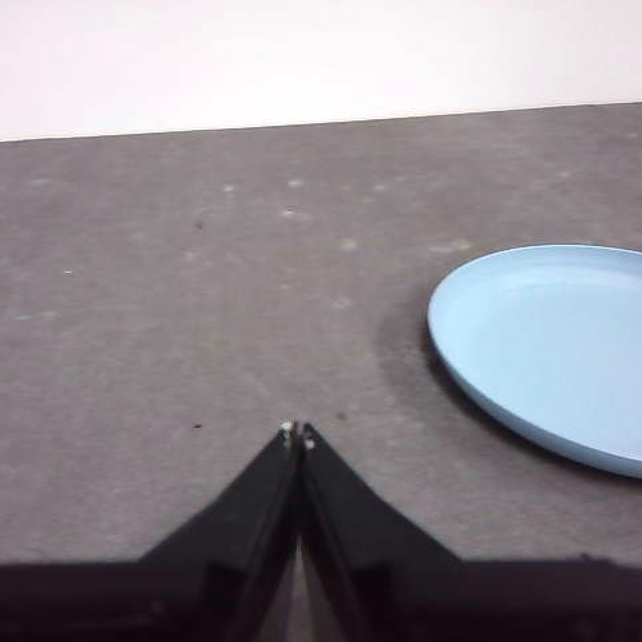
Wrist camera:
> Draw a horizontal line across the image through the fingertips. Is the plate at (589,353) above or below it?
Above.
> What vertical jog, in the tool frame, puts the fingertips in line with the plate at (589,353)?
0.064 m down.
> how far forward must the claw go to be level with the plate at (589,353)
~0.198 m.
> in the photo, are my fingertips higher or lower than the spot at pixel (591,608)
Higher.
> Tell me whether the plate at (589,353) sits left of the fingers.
No.
